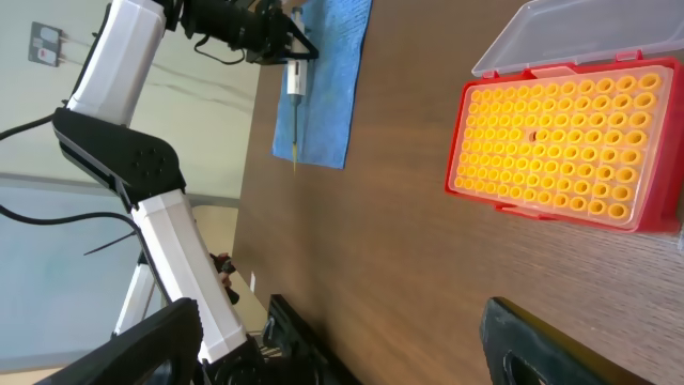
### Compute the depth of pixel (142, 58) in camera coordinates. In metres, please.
0.436 metres

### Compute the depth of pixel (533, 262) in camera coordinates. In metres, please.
0.262 metres

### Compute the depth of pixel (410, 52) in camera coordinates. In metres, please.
0.407 metres

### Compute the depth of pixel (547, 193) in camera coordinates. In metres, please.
0.201 metres

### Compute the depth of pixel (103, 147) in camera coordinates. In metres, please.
0.372 metres

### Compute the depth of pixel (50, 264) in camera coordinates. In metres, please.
1.470 metres

